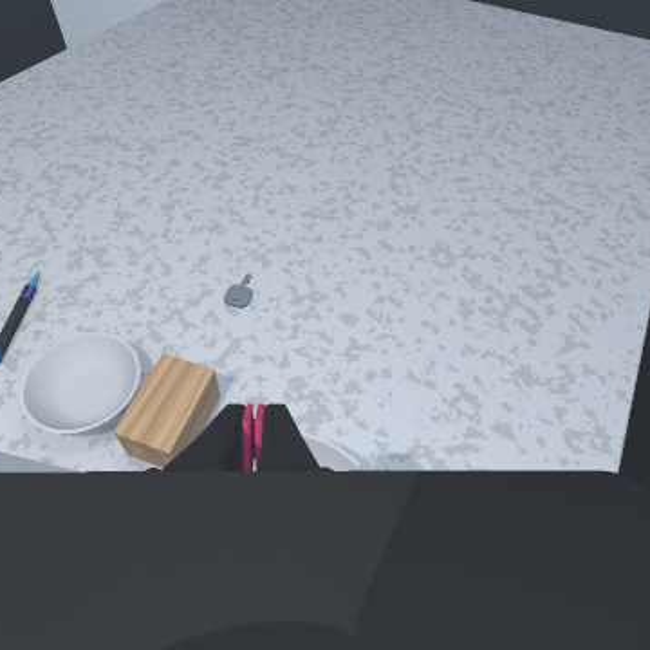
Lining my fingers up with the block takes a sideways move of 7.7cm left.
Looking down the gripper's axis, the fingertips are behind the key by 32.3cm.
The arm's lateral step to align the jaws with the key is 3.8cm left.
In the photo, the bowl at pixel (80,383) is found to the left of the gripper.
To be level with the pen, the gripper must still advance 28.9cm.
